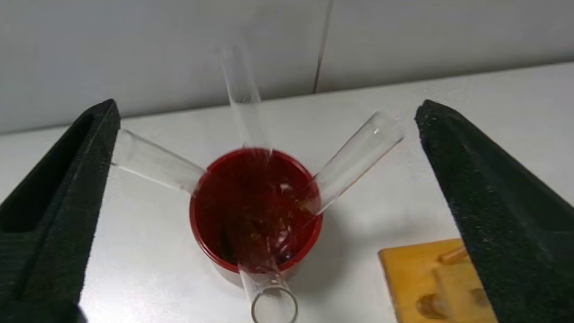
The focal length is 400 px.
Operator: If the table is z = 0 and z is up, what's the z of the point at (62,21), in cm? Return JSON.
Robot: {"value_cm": 12.4}
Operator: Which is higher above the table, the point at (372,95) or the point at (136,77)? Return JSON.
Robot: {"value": "point at (136,77)"}
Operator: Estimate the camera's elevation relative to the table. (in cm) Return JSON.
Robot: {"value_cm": 32.3}
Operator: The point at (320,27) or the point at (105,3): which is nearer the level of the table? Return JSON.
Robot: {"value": "point at (320,27)"}
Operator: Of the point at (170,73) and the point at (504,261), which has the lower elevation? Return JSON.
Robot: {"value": "point at (170,73)"}
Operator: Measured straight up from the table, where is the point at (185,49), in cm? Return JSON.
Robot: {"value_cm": 7.7}
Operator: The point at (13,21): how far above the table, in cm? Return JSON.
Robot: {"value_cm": 13.1}
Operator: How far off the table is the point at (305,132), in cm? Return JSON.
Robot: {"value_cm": 0.0}
